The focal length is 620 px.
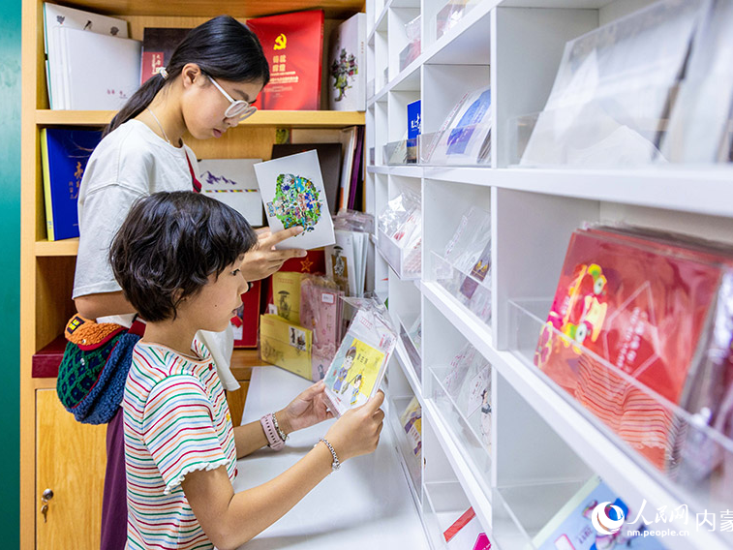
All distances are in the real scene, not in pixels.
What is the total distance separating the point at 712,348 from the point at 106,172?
1411 mm

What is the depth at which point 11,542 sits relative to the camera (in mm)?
2228

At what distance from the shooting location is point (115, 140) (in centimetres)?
152

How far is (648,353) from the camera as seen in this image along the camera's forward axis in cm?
51

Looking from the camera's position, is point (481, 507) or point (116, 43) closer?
point (481, 507)

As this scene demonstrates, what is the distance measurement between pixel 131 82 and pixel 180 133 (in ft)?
2.45

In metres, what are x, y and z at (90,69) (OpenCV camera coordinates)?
(-0.98, -0.73, 2.18)

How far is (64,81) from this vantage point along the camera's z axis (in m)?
2.13

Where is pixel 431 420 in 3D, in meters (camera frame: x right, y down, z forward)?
(0.12, 0.27, 1.13)

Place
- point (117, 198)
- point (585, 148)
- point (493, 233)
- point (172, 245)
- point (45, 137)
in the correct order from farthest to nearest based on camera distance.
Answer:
point (45, 137), point (117, 198), point (172, 245), point (493, 233), point (585, 148)

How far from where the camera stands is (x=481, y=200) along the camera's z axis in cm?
124

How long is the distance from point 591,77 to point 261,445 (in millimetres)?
1205

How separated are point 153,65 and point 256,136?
474 millimetres

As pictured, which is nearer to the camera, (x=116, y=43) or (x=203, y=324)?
(x=203, y=324)

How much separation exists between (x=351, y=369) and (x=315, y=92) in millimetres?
1272

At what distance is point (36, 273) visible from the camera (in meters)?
2.14

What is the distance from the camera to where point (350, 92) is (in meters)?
2.28

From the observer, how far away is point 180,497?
122cm

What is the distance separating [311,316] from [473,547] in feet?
4.19

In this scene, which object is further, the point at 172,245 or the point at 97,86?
the point at 97,86

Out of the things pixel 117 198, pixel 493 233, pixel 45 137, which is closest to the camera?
pixel 493 233

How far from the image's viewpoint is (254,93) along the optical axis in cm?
174

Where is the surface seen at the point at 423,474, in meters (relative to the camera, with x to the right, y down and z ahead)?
(0.11, 0.39, 1.21)
